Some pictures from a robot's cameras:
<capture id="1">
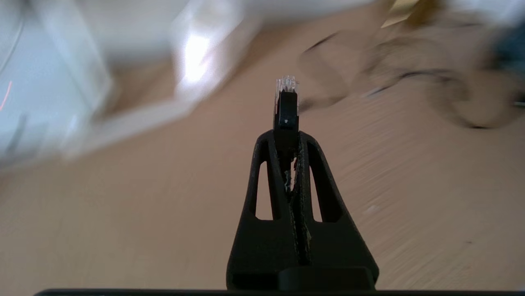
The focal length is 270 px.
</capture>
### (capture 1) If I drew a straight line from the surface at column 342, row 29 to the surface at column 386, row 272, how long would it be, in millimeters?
About 496 mm.

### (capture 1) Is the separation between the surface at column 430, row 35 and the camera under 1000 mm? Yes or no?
Yes.

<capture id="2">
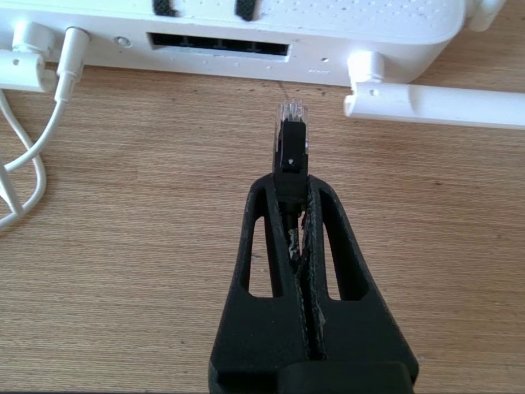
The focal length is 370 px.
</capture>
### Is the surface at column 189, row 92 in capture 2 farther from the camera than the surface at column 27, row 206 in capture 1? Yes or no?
No.

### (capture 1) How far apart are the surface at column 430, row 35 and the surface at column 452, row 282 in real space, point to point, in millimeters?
About 555 mm.

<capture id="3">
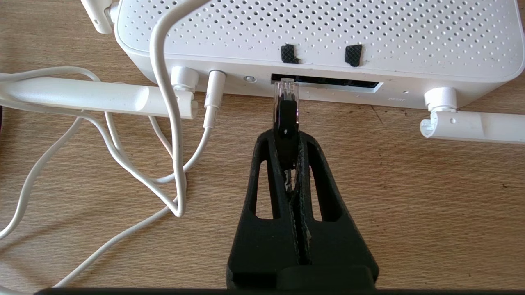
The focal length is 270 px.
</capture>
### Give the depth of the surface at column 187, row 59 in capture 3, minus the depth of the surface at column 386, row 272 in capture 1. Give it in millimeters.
-195 mm.

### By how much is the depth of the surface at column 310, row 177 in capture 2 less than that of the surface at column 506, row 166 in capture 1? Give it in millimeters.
330 mm.

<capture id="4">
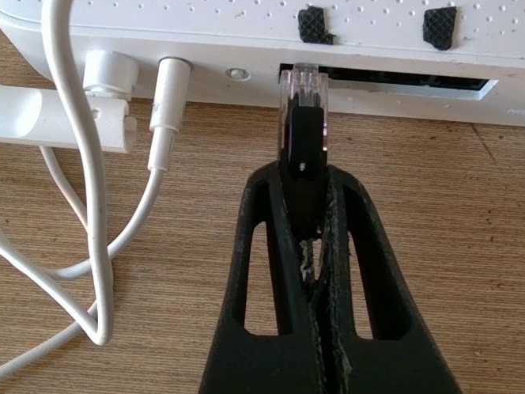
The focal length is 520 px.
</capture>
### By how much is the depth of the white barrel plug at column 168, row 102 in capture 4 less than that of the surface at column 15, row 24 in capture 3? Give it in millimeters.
47 mm.

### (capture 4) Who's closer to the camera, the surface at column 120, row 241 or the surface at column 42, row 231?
The surface at column 120, row 241.

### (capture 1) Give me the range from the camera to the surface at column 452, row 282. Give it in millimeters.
About 339 mm.

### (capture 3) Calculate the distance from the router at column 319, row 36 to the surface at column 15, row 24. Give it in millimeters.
About 216 mm.

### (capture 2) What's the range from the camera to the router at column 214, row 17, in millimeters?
About 148 mm.

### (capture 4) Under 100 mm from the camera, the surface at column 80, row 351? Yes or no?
No.

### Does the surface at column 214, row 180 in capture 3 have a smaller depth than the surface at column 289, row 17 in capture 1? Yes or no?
Yes.

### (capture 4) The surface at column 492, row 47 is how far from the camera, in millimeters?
About 137 mm.

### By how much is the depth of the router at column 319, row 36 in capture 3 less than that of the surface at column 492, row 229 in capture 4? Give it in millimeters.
23 mm.

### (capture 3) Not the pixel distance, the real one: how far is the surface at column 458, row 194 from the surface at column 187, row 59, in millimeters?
About 175 mm.

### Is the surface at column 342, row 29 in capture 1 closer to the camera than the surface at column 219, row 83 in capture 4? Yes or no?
No.

